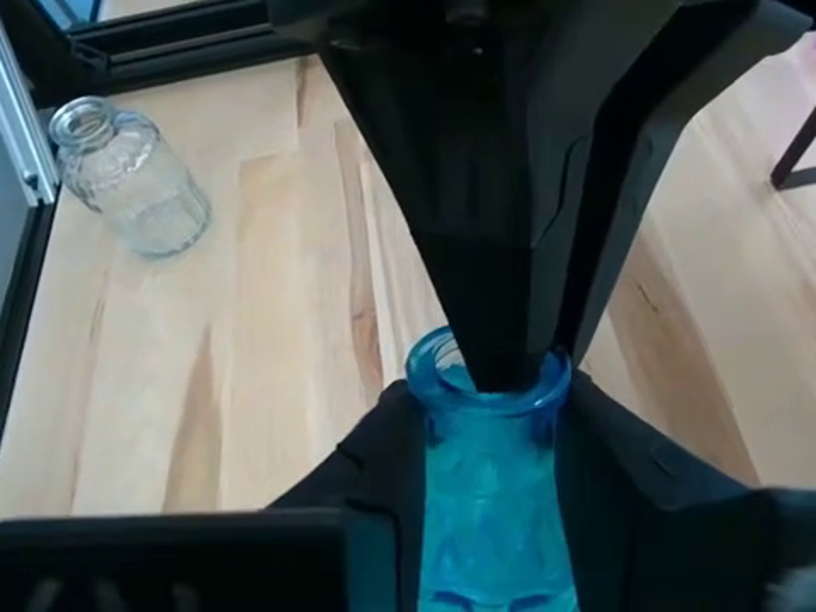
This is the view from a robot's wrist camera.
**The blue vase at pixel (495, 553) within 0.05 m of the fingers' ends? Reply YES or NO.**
YES

